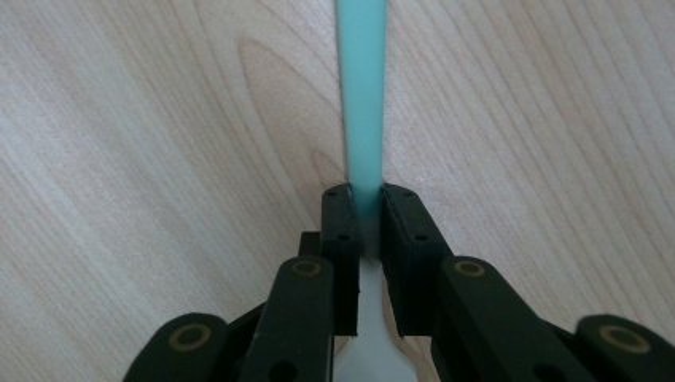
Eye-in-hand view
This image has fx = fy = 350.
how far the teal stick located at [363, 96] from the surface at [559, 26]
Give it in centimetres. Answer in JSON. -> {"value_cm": 6.6}
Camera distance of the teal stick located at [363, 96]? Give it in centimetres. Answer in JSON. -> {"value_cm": 10.2}
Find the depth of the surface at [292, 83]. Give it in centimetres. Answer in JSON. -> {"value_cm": 10.4}
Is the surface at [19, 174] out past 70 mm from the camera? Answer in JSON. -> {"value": true}
